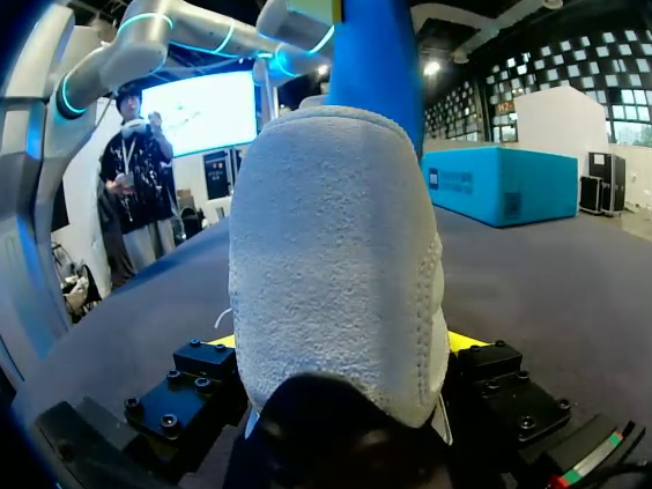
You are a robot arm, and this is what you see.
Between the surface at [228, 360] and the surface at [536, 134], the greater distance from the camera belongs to the surface at [536, 134].
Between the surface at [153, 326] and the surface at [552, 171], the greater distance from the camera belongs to the surface at [552, 171].
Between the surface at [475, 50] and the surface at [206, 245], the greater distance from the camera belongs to the surface at [475, 50].
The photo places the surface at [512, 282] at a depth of 184 mm.
